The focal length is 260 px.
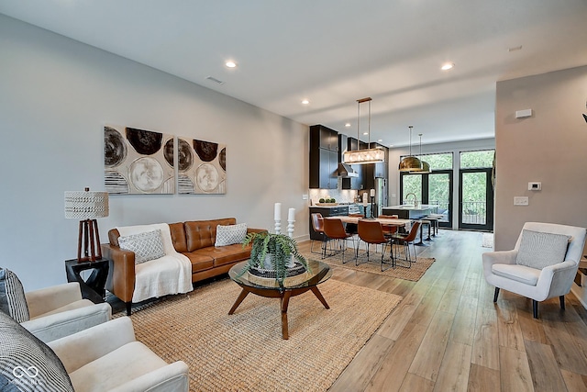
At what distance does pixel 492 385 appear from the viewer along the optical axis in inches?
71.2

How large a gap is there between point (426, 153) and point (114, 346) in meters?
10.5

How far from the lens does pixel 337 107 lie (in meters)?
5.62

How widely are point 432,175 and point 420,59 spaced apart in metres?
7.15

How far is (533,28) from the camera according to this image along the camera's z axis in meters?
2.85

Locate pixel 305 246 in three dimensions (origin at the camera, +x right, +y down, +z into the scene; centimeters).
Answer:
(30, 124, 641)

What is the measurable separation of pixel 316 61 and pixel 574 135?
3.80 meters

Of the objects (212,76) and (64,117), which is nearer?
(64,117)

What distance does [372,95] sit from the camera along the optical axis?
490 cm

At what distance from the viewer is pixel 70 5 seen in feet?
8.47

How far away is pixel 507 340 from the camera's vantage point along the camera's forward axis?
235 centimetres

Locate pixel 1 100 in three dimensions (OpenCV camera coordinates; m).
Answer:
(-3.05, -0.99, 2.71)

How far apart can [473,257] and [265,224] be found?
436cm

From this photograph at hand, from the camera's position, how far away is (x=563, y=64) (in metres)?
3.64

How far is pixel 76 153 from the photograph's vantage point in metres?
3.19

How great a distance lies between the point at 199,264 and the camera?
342 centimetres

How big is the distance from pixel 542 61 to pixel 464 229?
6788 mm

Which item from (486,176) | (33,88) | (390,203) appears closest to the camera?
(33,88)

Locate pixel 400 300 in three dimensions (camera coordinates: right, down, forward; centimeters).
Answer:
(131, 128, 320)

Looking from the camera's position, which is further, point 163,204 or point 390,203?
point 390,203

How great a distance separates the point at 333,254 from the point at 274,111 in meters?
3.42

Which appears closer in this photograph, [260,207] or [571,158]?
[571,158]

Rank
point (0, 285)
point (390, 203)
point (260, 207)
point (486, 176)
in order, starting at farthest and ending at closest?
point (390, 203) > point (486, 176) > point (260, 207) > point (0, 285)
